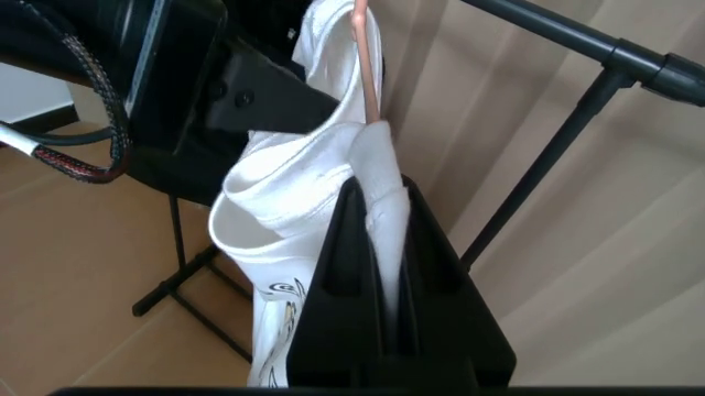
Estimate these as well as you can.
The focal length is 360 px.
please estimate depth for the surface at (20, 171)
I need it in millimeters.
Roughly 1361 mm
Could you check which is nearer to the camera, the surface at (31, 103) or the surface at (488, 183)?
The surface at (488, 183)
In this picture, how far from the camera is the surface at (687, 266) in millimeters?
Roughly 603 mm
